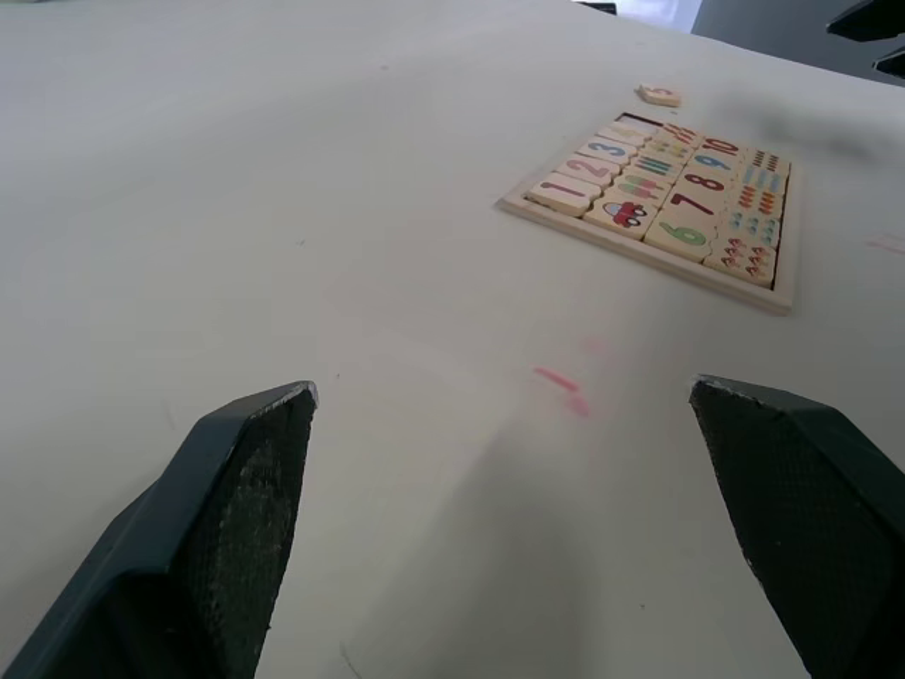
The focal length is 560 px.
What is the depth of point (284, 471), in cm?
8.6
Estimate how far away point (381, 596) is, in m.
0.113
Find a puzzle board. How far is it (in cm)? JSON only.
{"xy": [680, 198], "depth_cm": 28.1}
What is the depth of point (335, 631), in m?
0.106
